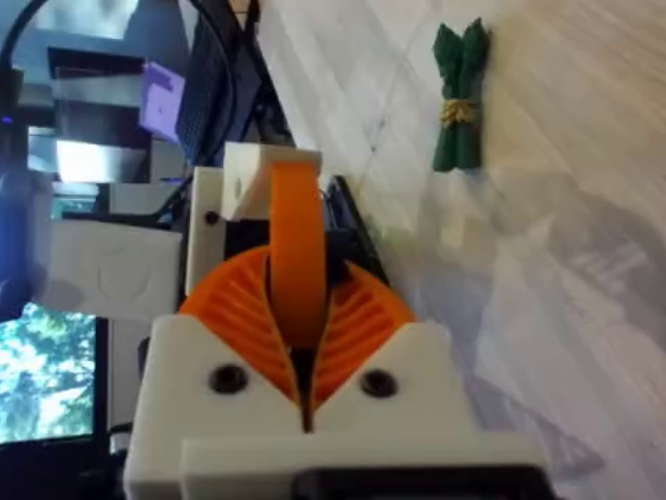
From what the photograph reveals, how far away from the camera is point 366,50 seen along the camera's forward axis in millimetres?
498

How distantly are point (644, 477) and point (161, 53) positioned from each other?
3217 mm

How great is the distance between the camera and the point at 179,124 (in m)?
1.28

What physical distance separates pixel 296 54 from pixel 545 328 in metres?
0.52

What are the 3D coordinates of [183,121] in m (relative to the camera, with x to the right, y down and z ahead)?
(-0.374, -0.322, 1.243)

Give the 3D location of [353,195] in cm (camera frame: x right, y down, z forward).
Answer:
(2.0, -5.7, 52.8)

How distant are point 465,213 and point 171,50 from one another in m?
3.03

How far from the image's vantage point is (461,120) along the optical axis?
34.5 cm

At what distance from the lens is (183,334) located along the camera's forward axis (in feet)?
0.50

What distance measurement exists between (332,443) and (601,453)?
21.7 centimetres

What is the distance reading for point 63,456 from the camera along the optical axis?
1.92 m

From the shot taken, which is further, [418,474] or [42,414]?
[42,414]

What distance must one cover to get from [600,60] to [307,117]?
0.42 meters

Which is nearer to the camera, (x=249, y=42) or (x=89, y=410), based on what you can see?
(x=249, y=42)

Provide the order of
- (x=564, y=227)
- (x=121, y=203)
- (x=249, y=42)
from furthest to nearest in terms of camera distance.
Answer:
(x=121, y=203) > (x=249, y=42) > (x=564, y=227)

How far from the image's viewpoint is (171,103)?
5.901ft

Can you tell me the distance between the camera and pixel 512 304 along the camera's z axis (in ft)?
1.07

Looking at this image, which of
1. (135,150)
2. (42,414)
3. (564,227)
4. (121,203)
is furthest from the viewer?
(42,414)

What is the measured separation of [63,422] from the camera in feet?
8.99

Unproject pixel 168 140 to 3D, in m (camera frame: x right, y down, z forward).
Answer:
(-0.670, -0.444, 2.014)

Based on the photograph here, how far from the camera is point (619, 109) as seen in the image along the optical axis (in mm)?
260

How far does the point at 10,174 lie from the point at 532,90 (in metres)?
0.31

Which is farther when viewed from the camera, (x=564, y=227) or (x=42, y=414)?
(x=42, y=414)
